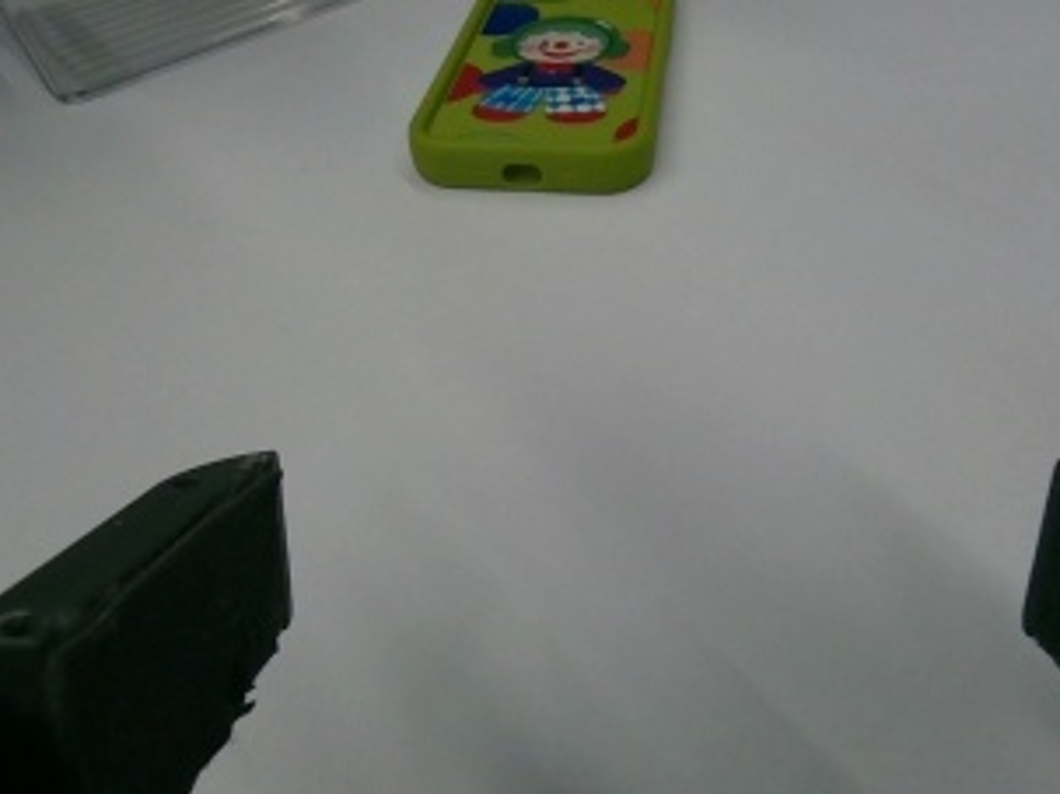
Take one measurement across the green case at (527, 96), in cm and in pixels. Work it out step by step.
True span ≈ 7.4 cm
Edge pixels: (428, 96), (659, 96)
Span in pixels = 659 - 428 = 231 px
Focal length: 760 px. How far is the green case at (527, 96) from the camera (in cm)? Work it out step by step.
Distance from the camera = focal length · true span / span in pixels = 760 · 7.4 / 231 = 24.3 cm
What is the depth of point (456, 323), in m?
0.20
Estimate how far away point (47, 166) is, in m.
0.26
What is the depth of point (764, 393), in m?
0.17
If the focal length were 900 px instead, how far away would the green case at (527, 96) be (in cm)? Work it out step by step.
Distance from the camera = focal length · true span / span in pixels = 900 · 7.4 / 231 = 28.8 cm
